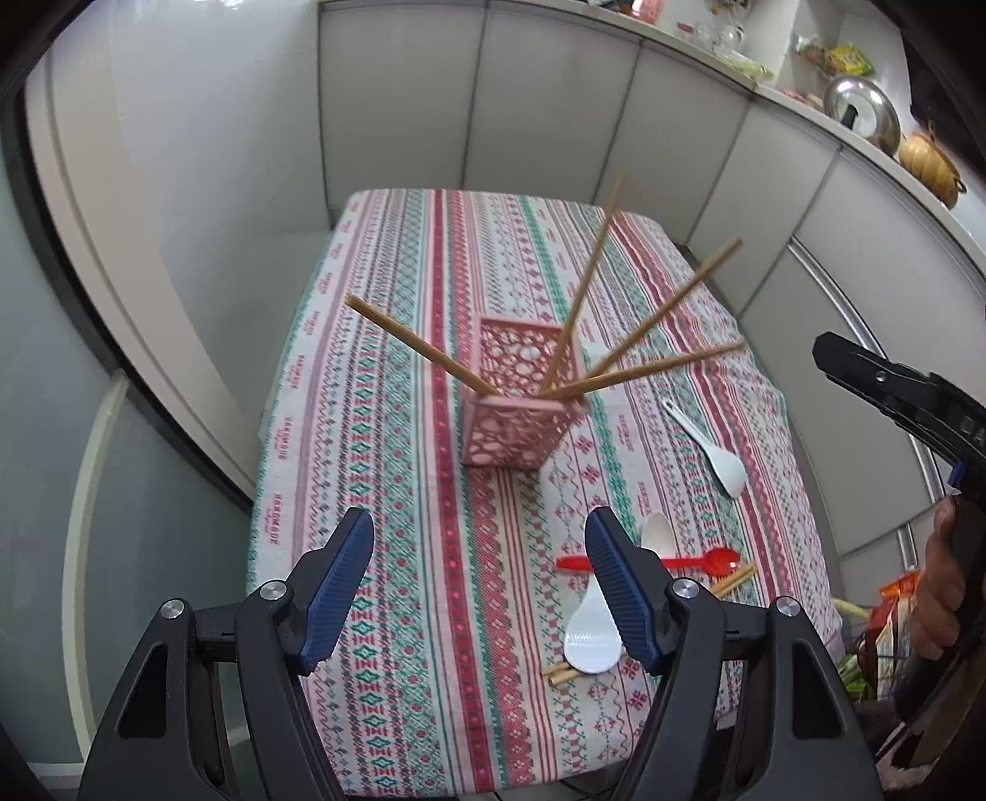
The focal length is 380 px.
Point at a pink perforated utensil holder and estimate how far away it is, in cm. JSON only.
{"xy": [511, 429], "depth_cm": 26.1}
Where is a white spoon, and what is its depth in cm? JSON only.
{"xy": [727, 466], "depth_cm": 33.5}
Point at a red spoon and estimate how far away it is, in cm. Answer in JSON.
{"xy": [717, 563], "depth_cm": 28.3}
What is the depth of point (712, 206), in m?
0.944
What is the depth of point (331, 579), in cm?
7.9
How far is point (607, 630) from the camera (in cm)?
24.5
